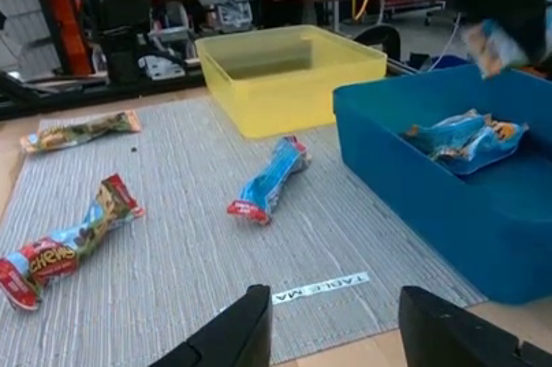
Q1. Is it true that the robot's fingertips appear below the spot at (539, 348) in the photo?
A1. no

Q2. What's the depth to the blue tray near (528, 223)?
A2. 22.6 centimetres

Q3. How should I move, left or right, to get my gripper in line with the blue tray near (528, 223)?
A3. right

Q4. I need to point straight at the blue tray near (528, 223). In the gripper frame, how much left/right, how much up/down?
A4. right: 10.9 centimetres; down: 2.1 centimetres

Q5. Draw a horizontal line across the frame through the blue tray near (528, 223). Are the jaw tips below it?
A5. yes

